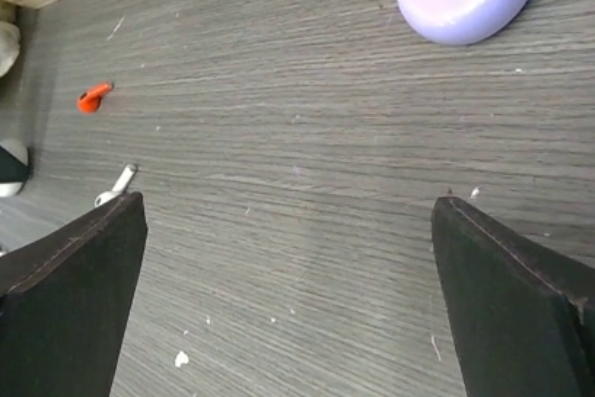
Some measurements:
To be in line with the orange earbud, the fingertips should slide 14.2 centimeters to the left.
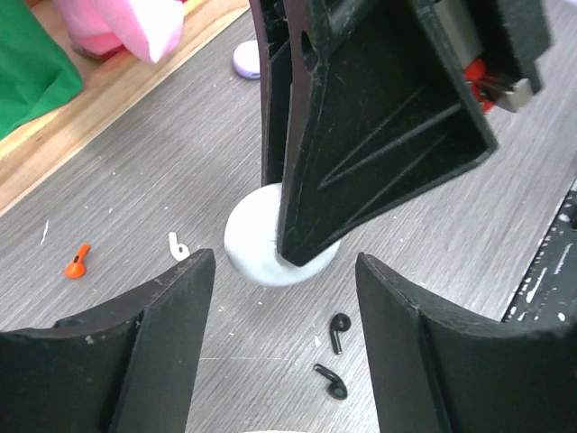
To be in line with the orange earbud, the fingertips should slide 18.2 centimeters to the left.
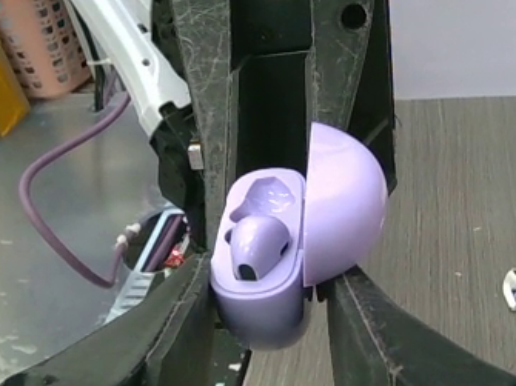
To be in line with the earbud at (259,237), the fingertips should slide 0.2 centimeters to the left.
